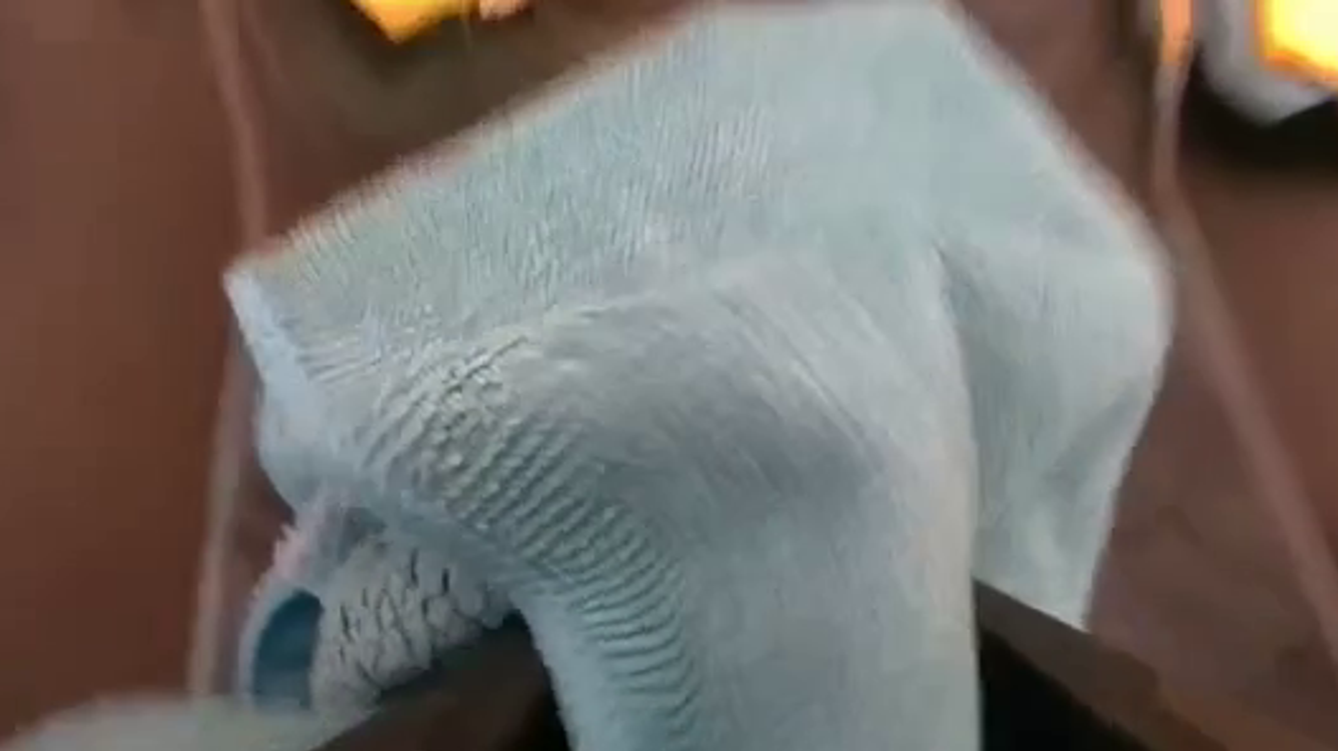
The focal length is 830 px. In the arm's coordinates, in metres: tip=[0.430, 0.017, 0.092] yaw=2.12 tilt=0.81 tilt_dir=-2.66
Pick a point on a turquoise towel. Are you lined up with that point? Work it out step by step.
Turquoise towel: at (712, 483)
Going straight down, the gripper lands at: (767, 602)
Error right in the image ~ -0.011 m
Error up in the image ~ 0.001 m
Image right, in the arm's axes = (cos(yaw), sin(yaw)) = (cos(2.12), sin(2.12)) = (-0.522, 0.853)
Image up, in the arm's axes = (-sin(yaw), cos(yaw)) = (-0.853, -0.522)
Move = error right * image right + error up * image up = -0.011 * (-0.522, 0.853) + 0.001 * (-0.853, -0.522) = (0.005, -0.010) m
Goal = tip + move = (0.430, 0.017) + (0.005, -0.010) = (0.435, 0.007) m
Length of the move = sqrt(0.005**2 + (-0.010)**2) = 0.011 m
Lined up (within 0.02 m)? 0.011 < 0.02, so yes
